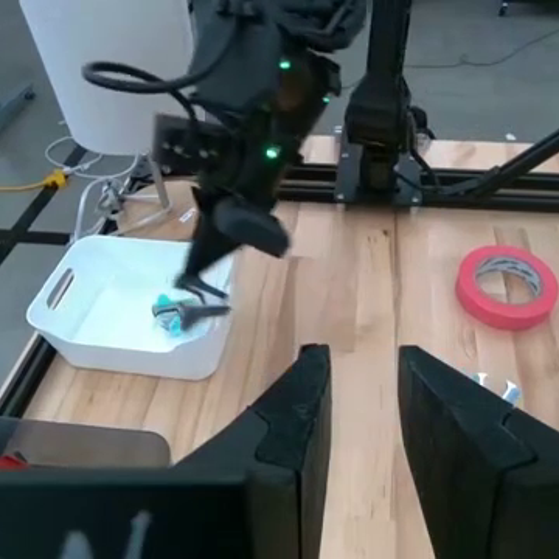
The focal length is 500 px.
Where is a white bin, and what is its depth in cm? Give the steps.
Position in the image: (90, 317)
Edge pixels: (123, 369), (136, 240)
Apparent span = √((136 - 123)² + (369 - 240)²) = 130 px
Actual span ≈ 15.3 cm
Distance = focal length · actual span / apparent span = 500 · 15.3 / 130 = 58.8 cm
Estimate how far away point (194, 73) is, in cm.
33.3
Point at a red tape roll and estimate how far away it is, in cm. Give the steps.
Position in the image: (491, 258)
Edge pixels: (461, 264), (551, 309)
Apparent span = √((551 - 461)² + (309 - 264)²) = 101 px
Actual span ≈ 11.7 cm
Distance = focal length · actual span / apparent span = 500 · 11.7 / 101 = 57.9 cm
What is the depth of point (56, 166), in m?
2.357
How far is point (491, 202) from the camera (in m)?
0.735
